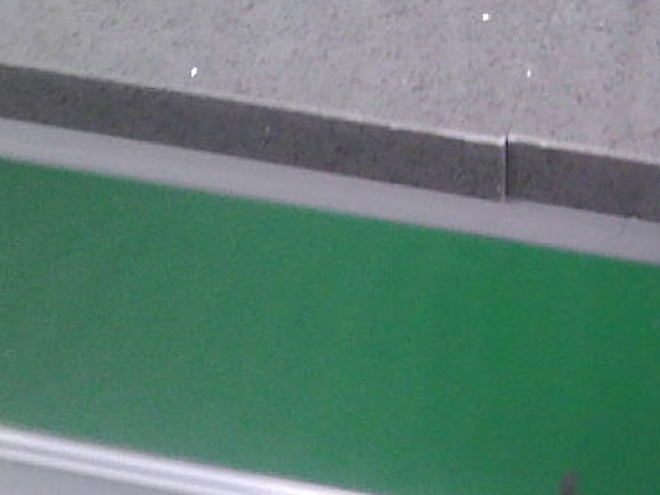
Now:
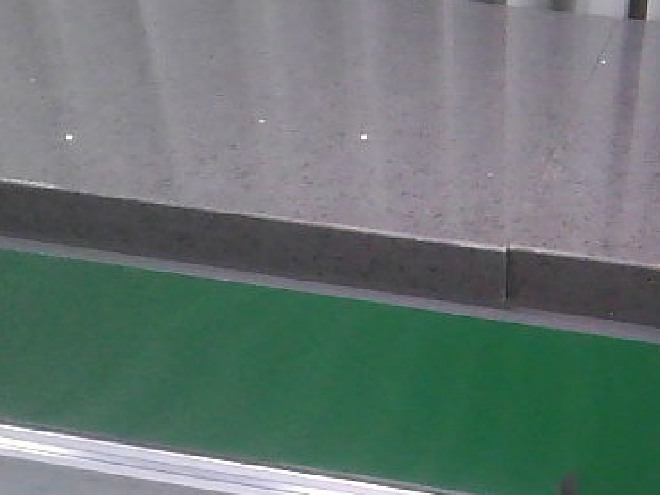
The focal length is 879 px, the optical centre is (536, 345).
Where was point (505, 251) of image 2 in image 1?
[503, 143]
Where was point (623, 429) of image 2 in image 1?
[647, 405]
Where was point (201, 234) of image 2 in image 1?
[131, 113]
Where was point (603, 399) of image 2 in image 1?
[624, 359]
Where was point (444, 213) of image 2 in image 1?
[430, 84]
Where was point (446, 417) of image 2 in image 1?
[432, 390]
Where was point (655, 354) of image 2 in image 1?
out of view
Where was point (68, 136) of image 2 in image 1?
out of view
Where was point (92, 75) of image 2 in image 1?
out of view
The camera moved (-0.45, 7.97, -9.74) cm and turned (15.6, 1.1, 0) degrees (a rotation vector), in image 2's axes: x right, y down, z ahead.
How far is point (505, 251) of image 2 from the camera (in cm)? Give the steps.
Match in image 1: (503, 143)
Lens distortion: small
Without the rotation = (503, 143) rotated by (-15.6, -1.1, 0) degrees = (487, 386)
Disparity in y = 386 − 251 = 135 px
Pixels from centre = 386 − 345 = 41 px
Depth = (focal length × move down − pixels from centre × move ahead) ÷ disparity = (879 × 7.97 − 41 × (-9.74)) ÷ 135 = (7005.63 − (-399.34)) ÷ 135 = 7404.97 ÷ 135 = 54.9 cm
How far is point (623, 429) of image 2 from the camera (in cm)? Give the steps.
Match in image 1: (647, 405)
Lens distortion: small
Without the rotation = (647, 405) rotated by (-15.6, -1.1, 0) degrees = (636, 656)
Disparity in y = 656 − 429 = 227 px
Pixels from centre = 656 − 345 = 311 px
Depth = (focal length × move down − pixels from centre × move ahead) ÷ disparity = (879 × 7.97 − 311 × (-9.74)) ÷ 227 = (7005.63 − (-3029.14)) ÷ 227 = 10034.77 ÷ 227 = 44.2 cm
